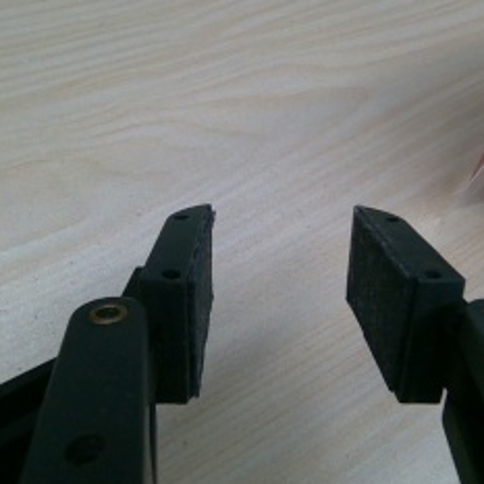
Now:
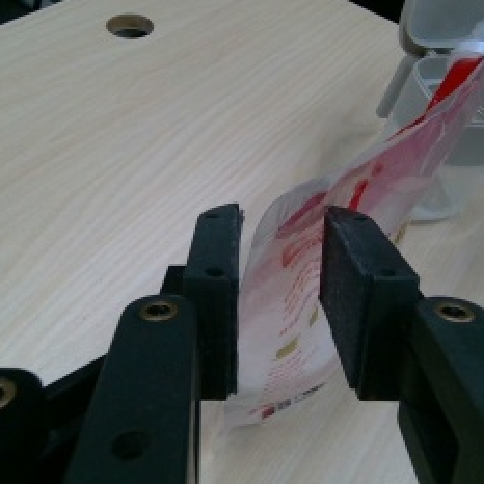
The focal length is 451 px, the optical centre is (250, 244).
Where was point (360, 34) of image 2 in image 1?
out of view
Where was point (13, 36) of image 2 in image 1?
out of view
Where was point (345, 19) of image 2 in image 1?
out of view
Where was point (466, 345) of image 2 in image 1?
on the gripper
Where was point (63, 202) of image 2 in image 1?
out of view
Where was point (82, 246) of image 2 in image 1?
out of view
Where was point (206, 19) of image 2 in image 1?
out of view
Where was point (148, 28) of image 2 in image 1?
out of view
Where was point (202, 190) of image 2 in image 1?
out of view
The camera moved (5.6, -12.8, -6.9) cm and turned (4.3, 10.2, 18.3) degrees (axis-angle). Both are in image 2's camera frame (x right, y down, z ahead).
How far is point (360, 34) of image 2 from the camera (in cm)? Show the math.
In image 1: out of view, so can't triangulate
Depth ≈ 52.7 cm
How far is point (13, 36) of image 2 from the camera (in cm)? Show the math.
In image 1: out of view, so can't triangulate
Depth ≈ 43.9 cm
